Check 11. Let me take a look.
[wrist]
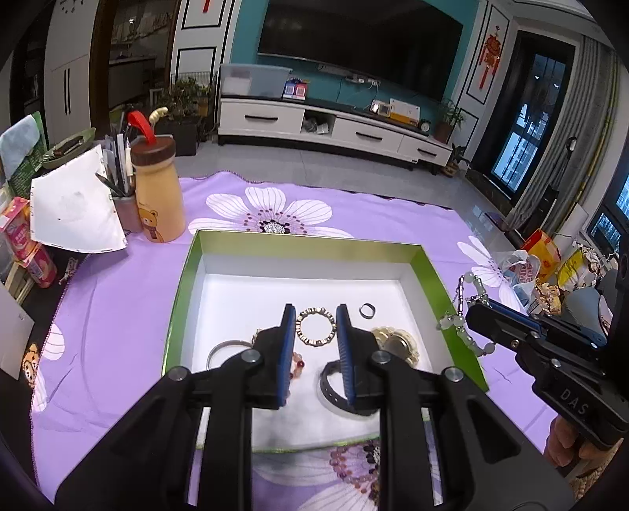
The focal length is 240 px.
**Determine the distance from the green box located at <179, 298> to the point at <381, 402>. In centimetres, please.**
17.6 centimeters

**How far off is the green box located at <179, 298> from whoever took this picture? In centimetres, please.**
17.7 centimeters

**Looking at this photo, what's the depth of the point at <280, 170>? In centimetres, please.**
148.6 centimeters

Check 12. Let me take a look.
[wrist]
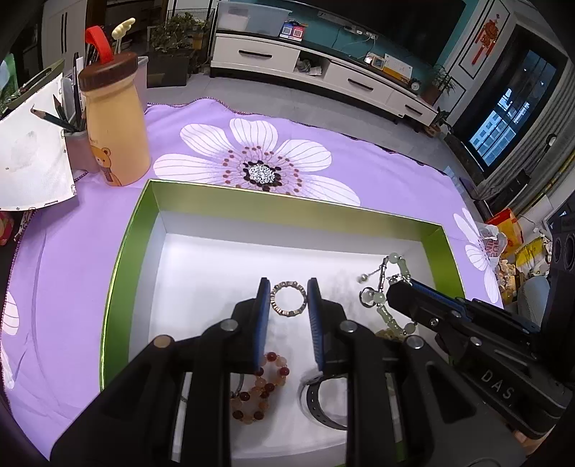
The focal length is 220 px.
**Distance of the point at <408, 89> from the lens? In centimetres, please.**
143.1 centimeters

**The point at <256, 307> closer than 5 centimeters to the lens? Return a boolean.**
False

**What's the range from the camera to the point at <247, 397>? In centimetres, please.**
12.9 centimeters

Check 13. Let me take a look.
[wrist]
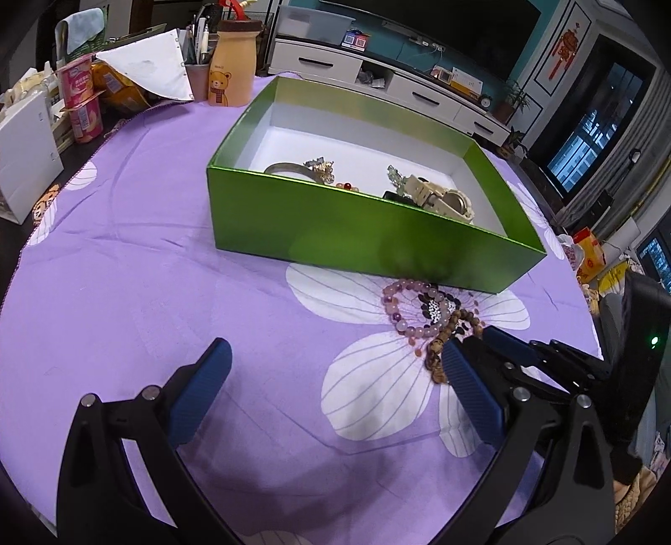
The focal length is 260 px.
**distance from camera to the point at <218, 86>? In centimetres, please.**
27.3 centimeters

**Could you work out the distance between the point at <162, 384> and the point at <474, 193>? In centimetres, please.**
37.4 centimeters

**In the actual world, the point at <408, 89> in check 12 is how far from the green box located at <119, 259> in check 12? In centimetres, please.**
213.8 centimeters

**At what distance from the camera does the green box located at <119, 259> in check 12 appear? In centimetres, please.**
9.6 centimeters

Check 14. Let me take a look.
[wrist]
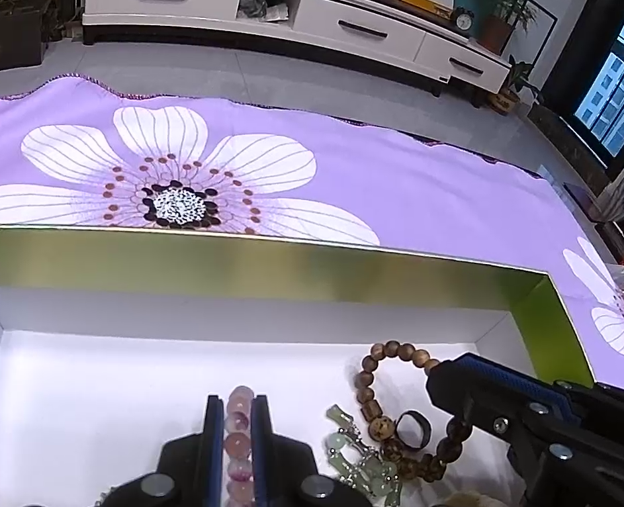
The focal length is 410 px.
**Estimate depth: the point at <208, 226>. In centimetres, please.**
23.8 centimeters

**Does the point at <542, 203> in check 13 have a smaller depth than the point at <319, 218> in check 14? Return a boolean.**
False

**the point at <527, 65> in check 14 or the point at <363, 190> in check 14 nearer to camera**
The point at <363, 190> in check 14

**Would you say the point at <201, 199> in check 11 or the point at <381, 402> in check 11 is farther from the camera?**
The point at <201, 199> in check 11

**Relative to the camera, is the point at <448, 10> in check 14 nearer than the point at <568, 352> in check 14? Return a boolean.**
False

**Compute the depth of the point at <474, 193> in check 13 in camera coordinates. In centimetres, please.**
29.4 centimeters

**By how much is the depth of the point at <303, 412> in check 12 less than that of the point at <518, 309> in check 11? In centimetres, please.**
22.1 centimeters

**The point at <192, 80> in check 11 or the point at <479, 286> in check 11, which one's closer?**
The point at <479, 286> in check 11

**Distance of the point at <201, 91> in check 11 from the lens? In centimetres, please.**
136.4 centimeters

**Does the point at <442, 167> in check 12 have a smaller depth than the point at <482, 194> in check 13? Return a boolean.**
False

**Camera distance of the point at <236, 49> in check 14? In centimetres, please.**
157.0 centimeters

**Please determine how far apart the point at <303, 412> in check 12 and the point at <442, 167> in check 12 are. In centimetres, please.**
220.2 centimeters

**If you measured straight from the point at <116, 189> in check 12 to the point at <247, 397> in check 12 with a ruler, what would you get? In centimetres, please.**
24.6 centimeters

